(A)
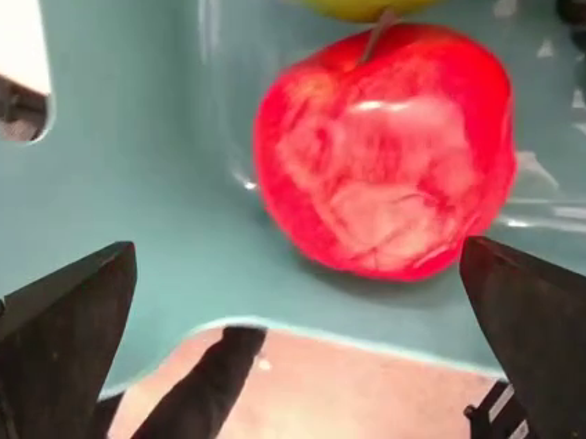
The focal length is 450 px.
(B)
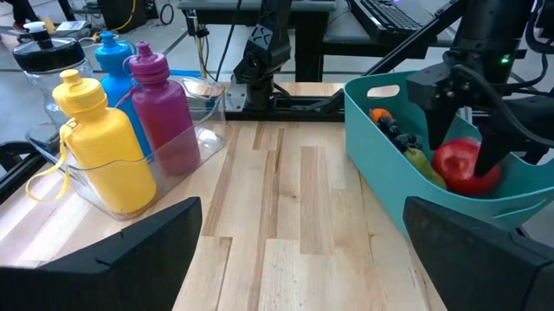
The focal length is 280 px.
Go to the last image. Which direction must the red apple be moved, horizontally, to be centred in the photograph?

Left.

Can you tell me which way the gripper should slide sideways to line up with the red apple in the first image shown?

Right.

